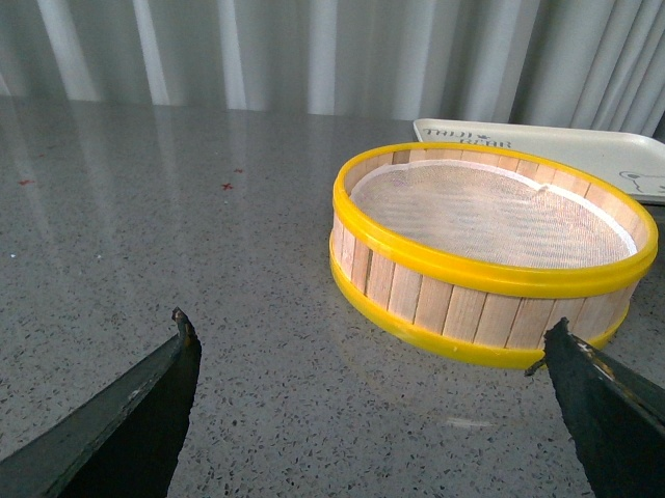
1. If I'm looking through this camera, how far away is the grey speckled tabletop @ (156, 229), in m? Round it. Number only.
0.36
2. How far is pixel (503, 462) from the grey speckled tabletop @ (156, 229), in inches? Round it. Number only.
12
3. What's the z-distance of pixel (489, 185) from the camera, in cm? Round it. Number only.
39
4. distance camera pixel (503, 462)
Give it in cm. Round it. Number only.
19
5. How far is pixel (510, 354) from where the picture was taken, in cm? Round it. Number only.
23
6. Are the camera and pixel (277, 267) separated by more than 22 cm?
yes
